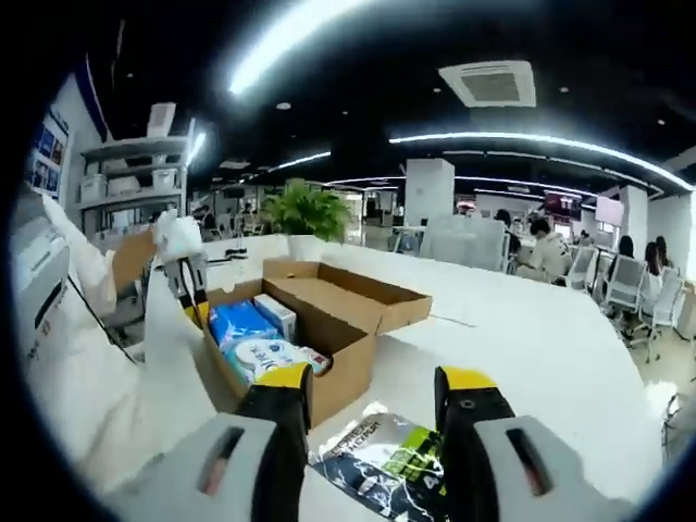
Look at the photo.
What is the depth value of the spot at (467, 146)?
153.5 inches
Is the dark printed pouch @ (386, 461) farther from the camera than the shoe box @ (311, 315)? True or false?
false
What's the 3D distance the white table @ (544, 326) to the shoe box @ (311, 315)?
21.0 inches
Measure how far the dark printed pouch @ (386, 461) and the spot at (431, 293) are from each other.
21.3 inches
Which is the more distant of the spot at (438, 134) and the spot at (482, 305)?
the spot at (438, 134)
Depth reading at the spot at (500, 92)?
63.5 inches
